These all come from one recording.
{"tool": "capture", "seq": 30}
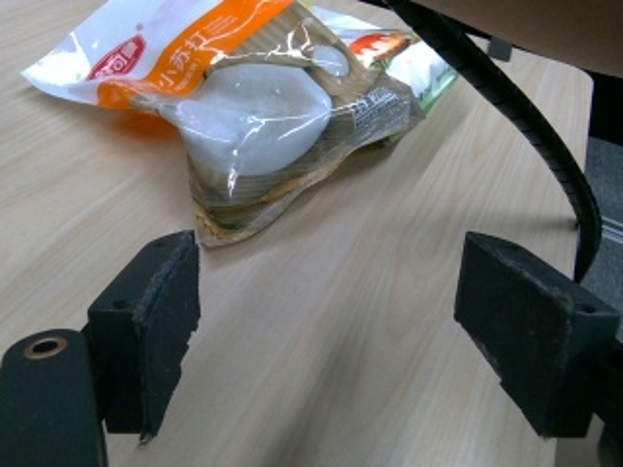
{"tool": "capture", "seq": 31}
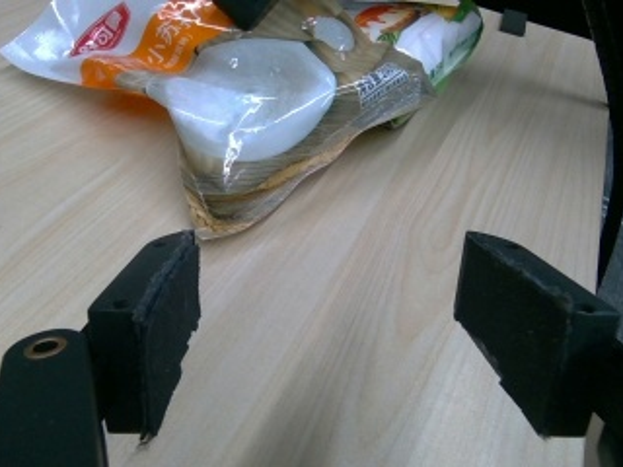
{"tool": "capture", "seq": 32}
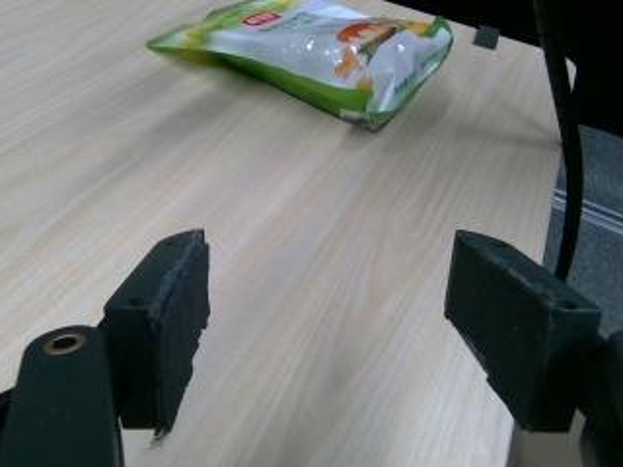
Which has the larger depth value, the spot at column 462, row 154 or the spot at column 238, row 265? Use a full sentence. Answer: Between the spot at column 462, row 154 and the spot at column 238, row 265, the greater distance from the camera belongs to the spot at column 462, row 154.
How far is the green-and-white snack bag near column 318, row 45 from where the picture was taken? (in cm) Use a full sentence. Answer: The green-and-white snack bag near column 318, row 45 lies at roughly 27.9 cm from the camera.
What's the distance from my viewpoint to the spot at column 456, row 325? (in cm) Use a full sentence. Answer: Looking through the camera, the spot at column 456, row 325 is about 10.3 cm away.
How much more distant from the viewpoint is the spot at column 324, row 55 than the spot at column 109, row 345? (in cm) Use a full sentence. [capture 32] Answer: The front-to-back separation from the spot at column 109, row 345 back to the spot at column 324, row 55 is 20.8 cm.
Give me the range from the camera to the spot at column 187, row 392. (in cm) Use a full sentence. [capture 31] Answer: The camera is separated from the spot at column 187, row 392 by 14.4 cm.
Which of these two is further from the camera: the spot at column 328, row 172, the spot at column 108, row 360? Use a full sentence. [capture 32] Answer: As for the spot at column 328, row 172 and the spot at column 108, row 360, the farther away is the spot at column 328, row 172.
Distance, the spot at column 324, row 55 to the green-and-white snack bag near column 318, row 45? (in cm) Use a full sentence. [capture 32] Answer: The distance from the spot at column 324, row 55 to the green-and-white snack bag near column 318, row 45 is 0.9 cm.
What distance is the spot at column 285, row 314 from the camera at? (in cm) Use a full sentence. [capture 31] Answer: By my estimate, the spot at column 285, row 314 is 16.8 cm from the camera.
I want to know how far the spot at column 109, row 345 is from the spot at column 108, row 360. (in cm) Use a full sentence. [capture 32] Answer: In the real scene, the spot at column 109, row 345 and the spot at column 108, row 360 are separated by 0.7 cm, point to point.
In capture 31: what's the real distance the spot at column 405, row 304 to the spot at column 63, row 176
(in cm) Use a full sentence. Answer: The estimated distance from the spot at column 63, row 176 to the spot at column 405, row 304 is 17.1 cm.
